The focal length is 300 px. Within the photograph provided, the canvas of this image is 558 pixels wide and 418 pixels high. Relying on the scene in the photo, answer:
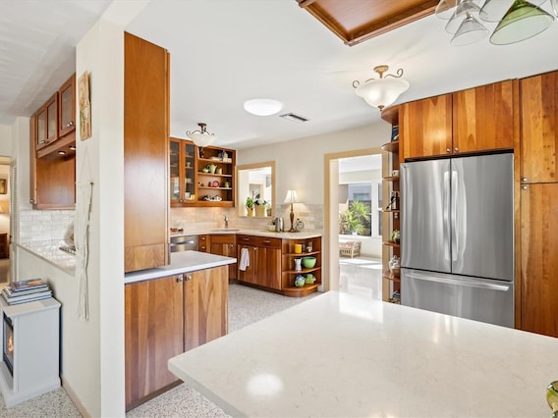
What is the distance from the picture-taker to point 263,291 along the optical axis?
4817 mm

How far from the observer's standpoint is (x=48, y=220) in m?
3.86

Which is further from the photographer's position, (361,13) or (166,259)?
(166,259)

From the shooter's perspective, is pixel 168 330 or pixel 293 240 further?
pixel 293 240

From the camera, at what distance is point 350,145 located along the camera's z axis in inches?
178

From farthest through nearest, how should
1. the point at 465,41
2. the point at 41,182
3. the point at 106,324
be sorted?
1. the point at 41,182
2. the point at 106,324
3. the point at 465,41

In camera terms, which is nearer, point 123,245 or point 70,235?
point 123,245

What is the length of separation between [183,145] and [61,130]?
275cm

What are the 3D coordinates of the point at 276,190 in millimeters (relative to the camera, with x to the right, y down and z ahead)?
(-49, -333, 5437)

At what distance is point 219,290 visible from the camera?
2.46 meters

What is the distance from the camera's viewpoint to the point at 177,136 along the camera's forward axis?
201 inches

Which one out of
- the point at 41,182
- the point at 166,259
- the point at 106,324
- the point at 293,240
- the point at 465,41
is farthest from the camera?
the point at 293,240

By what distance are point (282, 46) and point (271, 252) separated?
10.2ft

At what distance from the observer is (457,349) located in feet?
3.02

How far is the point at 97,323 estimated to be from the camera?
1676 mm

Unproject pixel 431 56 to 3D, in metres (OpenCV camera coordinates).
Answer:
(1.20, -1.20, 2.35)

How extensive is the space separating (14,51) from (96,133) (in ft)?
3.81

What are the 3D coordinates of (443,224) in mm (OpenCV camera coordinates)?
(1430, 132, 2611)

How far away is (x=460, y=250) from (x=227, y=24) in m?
2.50

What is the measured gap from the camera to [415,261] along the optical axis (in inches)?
109

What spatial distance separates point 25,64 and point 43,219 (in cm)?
228

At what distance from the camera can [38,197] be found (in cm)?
342

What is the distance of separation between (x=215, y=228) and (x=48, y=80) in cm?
390
